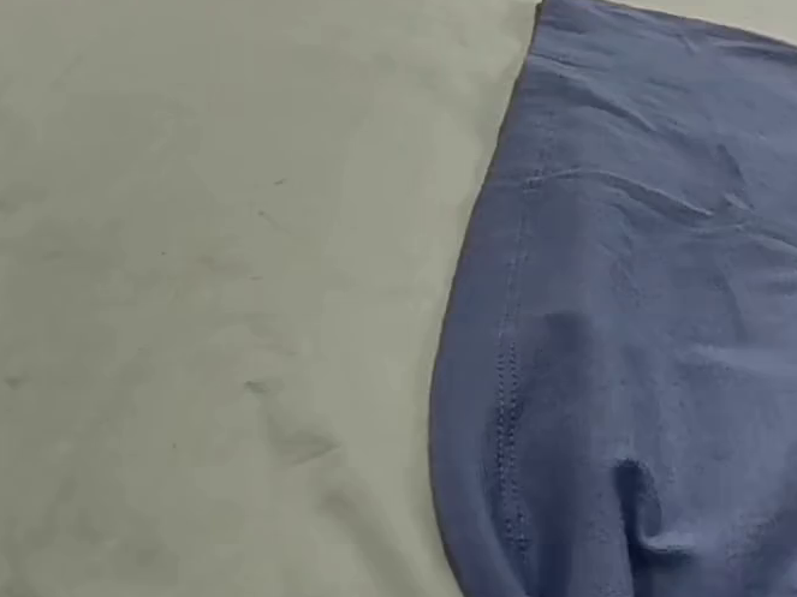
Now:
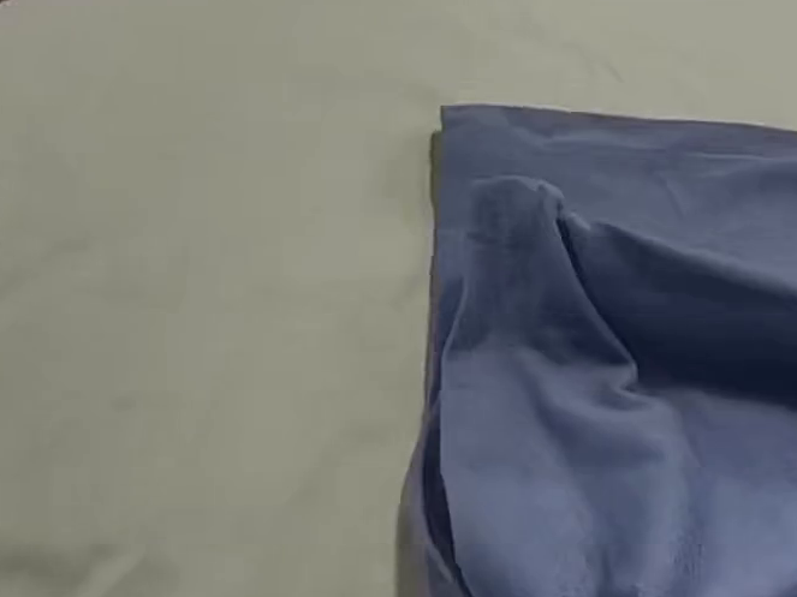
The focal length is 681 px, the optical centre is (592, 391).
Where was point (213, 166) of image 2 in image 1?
[182, 131]
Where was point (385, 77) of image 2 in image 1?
[383, 60]
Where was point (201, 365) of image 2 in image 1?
[131, 341]
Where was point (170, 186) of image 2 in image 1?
[131, 149]
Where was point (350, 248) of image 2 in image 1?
[327, 222]
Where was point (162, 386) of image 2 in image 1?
[82, 362]
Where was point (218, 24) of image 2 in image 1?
[209, 4]
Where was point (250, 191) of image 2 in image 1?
[219, 158]
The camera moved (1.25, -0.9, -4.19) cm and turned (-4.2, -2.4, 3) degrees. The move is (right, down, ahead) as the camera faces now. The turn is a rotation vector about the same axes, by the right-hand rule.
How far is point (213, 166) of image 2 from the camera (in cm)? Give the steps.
Match in image 1: (182, 131)
Lens distortion: too large to triangulate
Depth ~ 26.4 cm
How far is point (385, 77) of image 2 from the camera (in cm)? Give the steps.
Match in image 1: (383, 60)
Lens distortion: too large to triangulate
Depth ~ 33.5 cm
